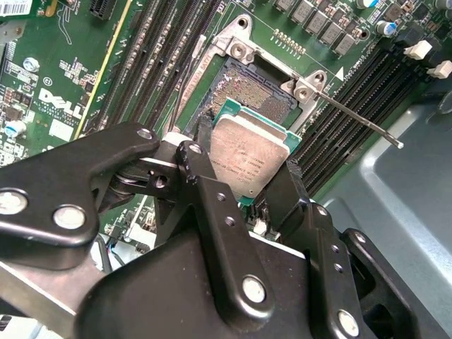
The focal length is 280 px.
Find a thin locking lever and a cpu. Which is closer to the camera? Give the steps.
Thin locking lever: at (361, 121), depth ≈ 17.2 cm
Cpu: at (252, 150), depth ≈ 14.3 cm
Depths: 14.3 < 17.2
Closer to the camera: cpu
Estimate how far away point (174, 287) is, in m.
0.061
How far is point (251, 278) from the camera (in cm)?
6.4
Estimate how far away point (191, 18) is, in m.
0.150
